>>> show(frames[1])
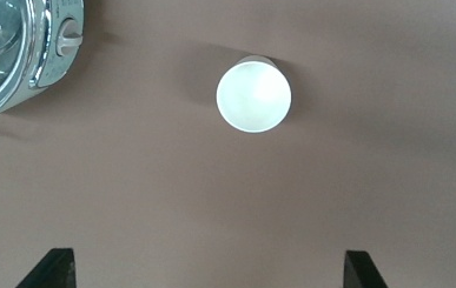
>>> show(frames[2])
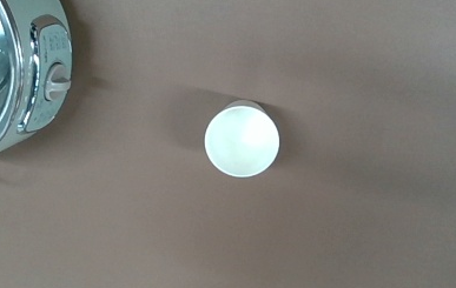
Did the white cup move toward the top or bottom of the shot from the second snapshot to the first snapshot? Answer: top
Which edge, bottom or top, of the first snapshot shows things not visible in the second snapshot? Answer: bottom
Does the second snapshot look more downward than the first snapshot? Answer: no
